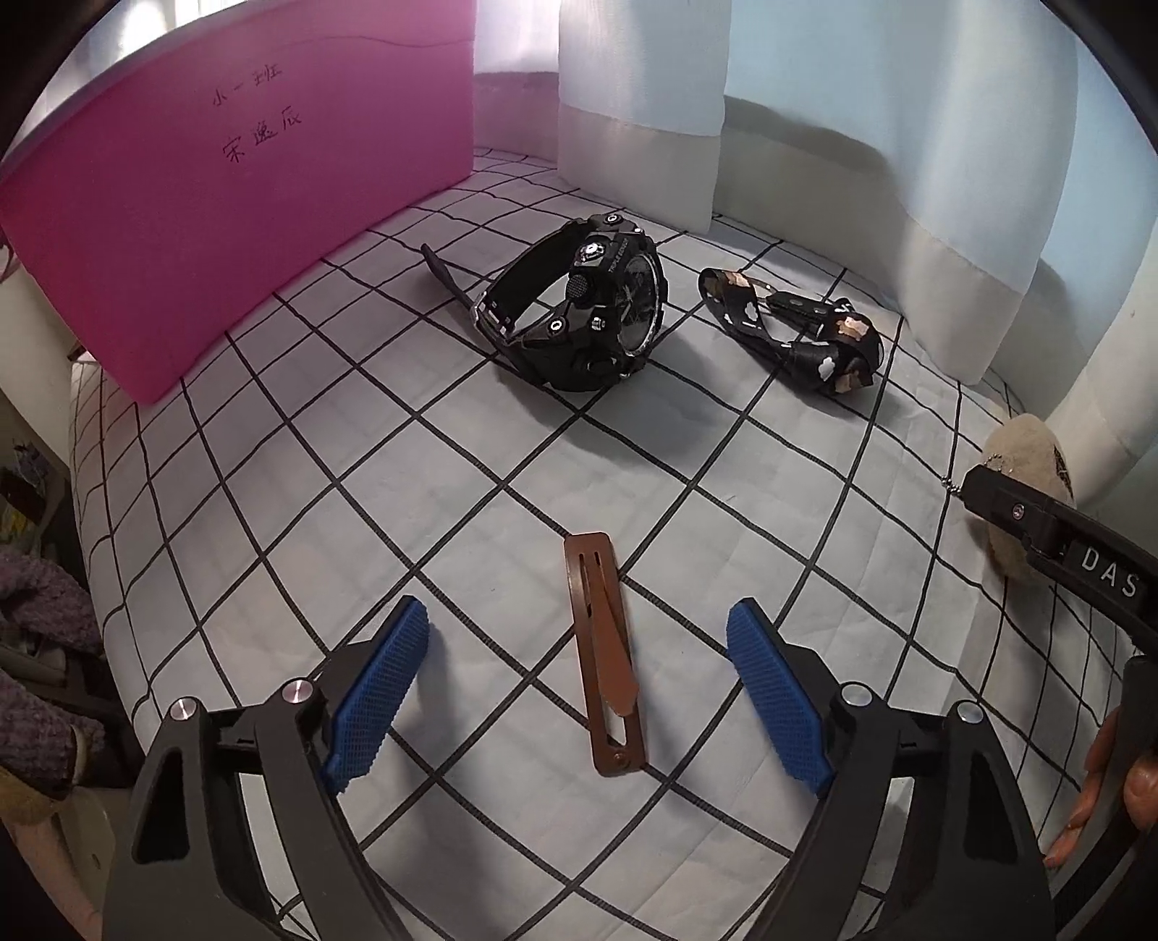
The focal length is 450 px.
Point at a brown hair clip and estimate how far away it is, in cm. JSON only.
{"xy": [604, 655], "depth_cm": 11.1}
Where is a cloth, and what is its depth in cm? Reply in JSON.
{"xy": [361, 449], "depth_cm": 14.9}
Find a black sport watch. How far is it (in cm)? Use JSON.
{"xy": [579, 305], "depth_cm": 12.8}
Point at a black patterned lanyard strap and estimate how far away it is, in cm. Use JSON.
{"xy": [796, 330], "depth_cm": 18.6}
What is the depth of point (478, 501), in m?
0.14
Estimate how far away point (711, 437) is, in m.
0.15
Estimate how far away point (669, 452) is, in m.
0.15
